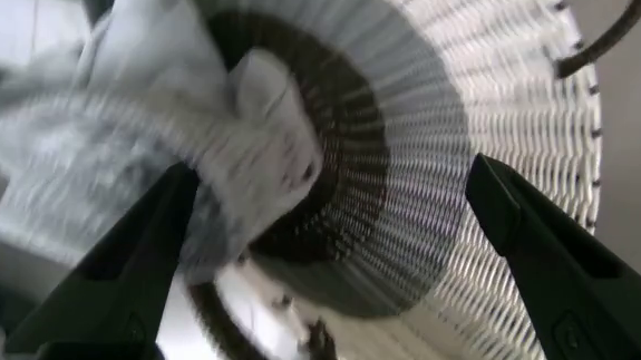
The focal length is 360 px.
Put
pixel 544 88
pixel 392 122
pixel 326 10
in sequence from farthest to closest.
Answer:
pixel 392 122 → pixel 326 10 → pixel 544 88

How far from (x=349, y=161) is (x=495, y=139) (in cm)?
25.8

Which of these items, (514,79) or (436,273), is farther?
(436,273)

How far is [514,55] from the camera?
0.329 meters

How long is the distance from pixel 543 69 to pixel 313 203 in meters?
0.385

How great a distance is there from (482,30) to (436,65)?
0.078 meters

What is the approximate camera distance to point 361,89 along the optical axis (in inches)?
21.16

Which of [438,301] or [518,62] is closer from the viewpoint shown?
[518,62]

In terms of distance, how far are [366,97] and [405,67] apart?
10.3 centimetres

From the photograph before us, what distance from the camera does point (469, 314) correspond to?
0.411 metres

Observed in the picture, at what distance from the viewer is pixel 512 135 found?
1.236 feet

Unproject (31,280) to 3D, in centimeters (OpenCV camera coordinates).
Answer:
(-42.3, 14.7, 50.5)

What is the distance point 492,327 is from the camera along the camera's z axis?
389mm

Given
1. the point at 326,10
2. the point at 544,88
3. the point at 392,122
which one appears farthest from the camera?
the point at 392,122

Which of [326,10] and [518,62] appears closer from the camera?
[518,62]

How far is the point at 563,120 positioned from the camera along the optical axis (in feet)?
1.078

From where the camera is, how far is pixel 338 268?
55.2 centimetres

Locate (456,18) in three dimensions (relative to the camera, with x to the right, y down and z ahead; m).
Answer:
(0.128, -0.152, 0.341)

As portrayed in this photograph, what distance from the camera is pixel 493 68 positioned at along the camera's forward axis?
0.356 m

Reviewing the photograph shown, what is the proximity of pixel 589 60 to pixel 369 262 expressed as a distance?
14.41 inches

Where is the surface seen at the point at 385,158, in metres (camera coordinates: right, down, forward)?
(0.101, -0.033, 0.570)

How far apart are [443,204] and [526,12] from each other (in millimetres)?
249

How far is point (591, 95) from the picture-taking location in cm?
30.3
